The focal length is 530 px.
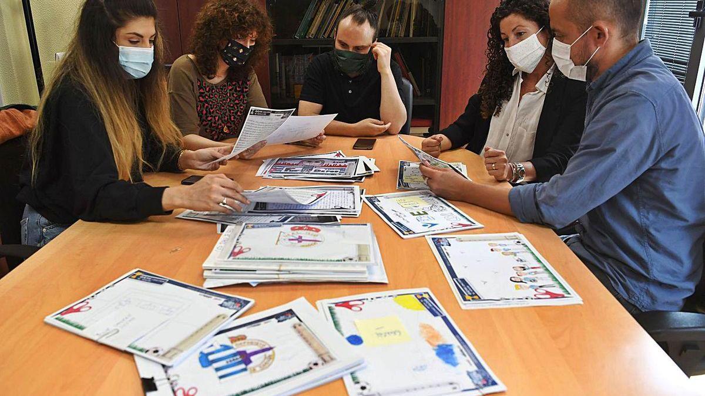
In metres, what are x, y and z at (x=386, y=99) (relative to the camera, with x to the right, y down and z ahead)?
(0.15, -0.45, 2.40)

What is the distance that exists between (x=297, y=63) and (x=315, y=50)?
0.48ft

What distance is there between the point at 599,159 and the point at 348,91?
152 centimetres

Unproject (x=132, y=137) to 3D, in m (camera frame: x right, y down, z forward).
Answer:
(-0.63, -0.17, 1.50)

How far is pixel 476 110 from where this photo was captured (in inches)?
87.8

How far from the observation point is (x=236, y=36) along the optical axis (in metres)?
2.18

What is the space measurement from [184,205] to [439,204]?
0.67 m

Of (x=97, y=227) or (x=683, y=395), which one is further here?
(x=97, y=227)

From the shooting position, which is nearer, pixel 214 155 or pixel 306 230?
pixel 306 230

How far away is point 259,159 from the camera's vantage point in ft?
6.45

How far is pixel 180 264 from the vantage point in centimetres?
111

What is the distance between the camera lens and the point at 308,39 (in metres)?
3.30

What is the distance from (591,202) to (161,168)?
4.40 feet

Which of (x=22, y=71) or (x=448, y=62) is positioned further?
(x=448, y=62)

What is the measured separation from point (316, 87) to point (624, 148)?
1.62 metres

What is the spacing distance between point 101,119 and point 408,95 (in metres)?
1.53

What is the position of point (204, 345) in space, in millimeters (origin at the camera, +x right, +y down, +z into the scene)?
(-231, 231, 819)

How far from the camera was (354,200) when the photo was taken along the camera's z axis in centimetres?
148

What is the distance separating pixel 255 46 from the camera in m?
2.30

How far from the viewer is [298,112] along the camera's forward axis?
2.55m

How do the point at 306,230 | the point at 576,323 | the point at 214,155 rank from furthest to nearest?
the point at 214,155
the point at 306,230
the point at 576,323

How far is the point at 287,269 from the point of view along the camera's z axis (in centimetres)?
102

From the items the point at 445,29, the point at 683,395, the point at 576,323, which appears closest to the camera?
the point at 683,395
